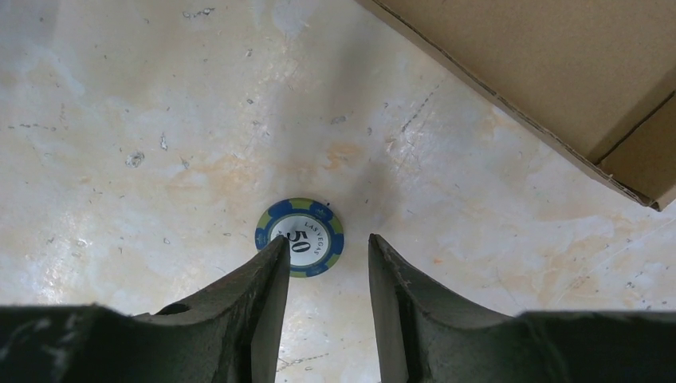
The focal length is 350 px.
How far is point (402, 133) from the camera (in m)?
0.139
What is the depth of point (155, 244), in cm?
15.8
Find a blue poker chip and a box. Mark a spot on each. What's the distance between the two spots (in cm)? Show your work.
Blue poker chip: pixel (299, 219), depth ≈ 15.1 cm
Box: pixel (569, 61), depth ≈ 12.7 cm
Difference in the image plane ≈ 11.9 cm
Depth difference = 15.1 - 12.7 = 2.4 cm
Straight-line distance = √(difference in the image plane² + depth difference²) = √(11.9² + 2.4²) = 12.1 cm
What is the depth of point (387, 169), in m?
0.145
